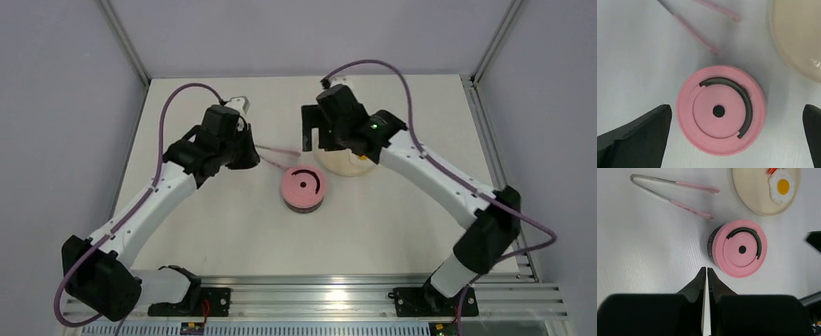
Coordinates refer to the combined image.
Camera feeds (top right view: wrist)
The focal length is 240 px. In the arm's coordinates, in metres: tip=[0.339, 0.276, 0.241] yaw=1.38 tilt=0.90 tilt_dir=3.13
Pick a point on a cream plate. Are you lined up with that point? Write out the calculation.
Cream plate: at (809, 41)
Where the gripper would land, going straight down: (764, 96)
Offset right in the picture: about 0.061 m
Offset up in the picture: about 0.078 m
Picture right, in the arm's axes = (cos(yaw), sin(yaw)) = (cos(1.38), sin(1.38)) = (0.190, 0.982)
Picture up, in the arm's axes = (-sin(yaw), cos(yaw)) = (-0.982, 0.190)
Move = offset right * picture right + offset up * picture up = 0.061 * (0.190, 0.982) + 0.078 * (-0.982, 0.190) = (-0.065, 0.075) m
New position = tip + move = (0.339, 0.276) + (-0.065, 0.075) = (0.274, 0.351) m
Length of the move = sqrt((-0.065)^2 + 0.075^2) = 0.099 m
Lined up (within 0.02 m)? 0.099 >= 0.02, so no
